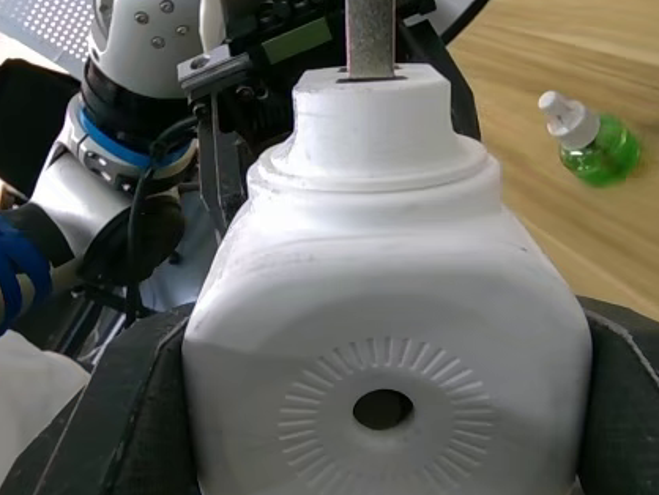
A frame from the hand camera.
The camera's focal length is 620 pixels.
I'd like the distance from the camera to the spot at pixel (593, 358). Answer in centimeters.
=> ~8.6 cm
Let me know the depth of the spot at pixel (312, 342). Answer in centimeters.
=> ~7.9 cm
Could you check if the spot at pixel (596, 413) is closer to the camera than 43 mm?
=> no
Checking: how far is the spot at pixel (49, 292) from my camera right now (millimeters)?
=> ~316 mm
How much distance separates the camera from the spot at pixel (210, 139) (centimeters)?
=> ~18.1 cm
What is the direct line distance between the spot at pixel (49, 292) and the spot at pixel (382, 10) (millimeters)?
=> ~285 mm
